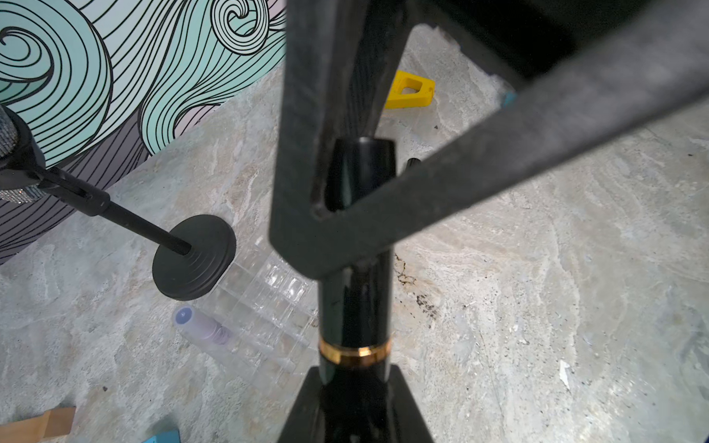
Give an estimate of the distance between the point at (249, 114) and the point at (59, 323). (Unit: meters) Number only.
0.396
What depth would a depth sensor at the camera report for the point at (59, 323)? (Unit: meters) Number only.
0.348
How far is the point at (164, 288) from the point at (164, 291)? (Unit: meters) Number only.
0.003
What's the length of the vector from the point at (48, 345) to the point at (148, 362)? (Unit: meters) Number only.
0.164
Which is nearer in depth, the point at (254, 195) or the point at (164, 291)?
point at (164, 291)
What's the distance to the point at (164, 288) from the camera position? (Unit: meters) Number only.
0.327
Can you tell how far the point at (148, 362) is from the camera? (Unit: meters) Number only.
0.300
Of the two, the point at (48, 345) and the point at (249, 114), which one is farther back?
point at (249, 114)
